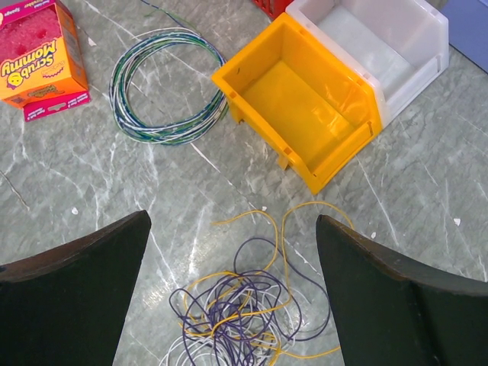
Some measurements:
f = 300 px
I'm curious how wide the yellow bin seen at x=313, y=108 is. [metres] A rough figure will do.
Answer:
0.12
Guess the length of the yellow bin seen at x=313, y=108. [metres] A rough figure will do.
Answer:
0.18
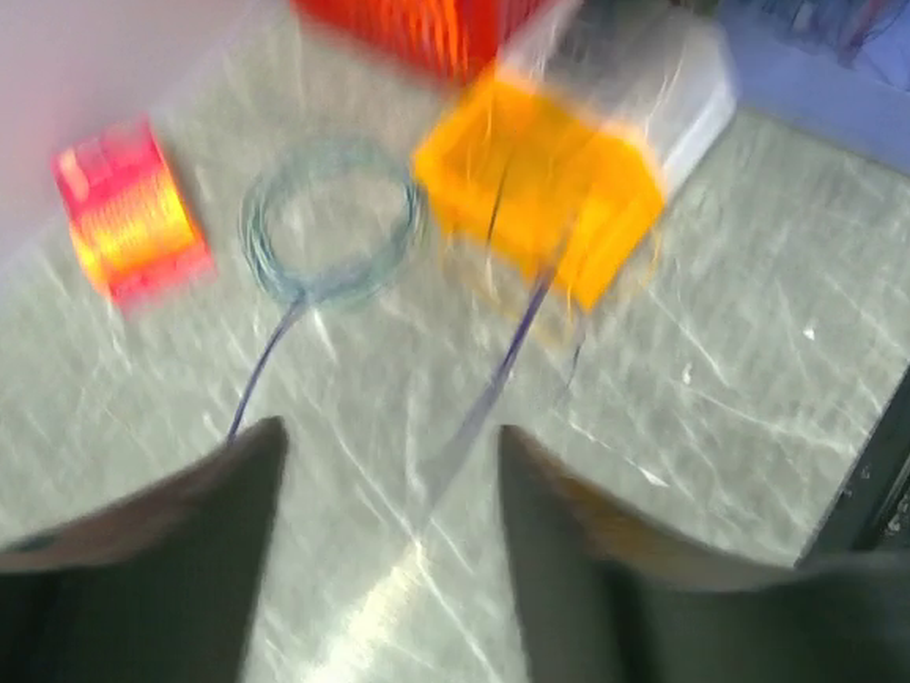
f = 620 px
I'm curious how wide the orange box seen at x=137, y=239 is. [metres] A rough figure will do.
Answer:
0.11
